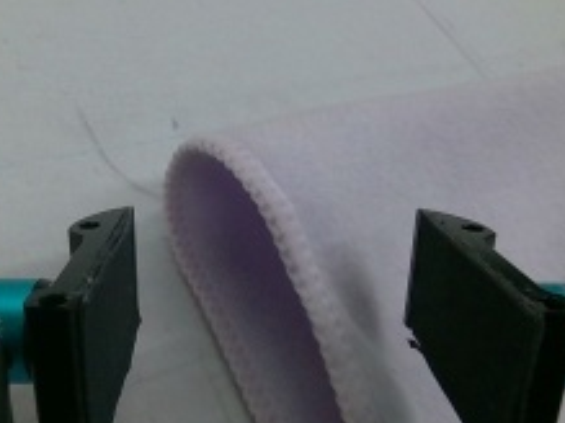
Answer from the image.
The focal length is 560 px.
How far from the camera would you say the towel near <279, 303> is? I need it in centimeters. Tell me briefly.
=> About 11.3 centimeters from the camera.
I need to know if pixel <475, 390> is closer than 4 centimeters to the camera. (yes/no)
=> no
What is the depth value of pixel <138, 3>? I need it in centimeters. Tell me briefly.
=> 17.2 centimeters or so.
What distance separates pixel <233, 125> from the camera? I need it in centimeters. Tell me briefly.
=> Maybe 15.4 centimeters.
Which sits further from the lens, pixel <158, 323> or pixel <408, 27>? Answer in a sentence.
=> I'd go with pixel <408, 27>.
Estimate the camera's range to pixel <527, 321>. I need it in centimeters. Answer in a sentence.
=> Its depth is about 7.4 centimeters.
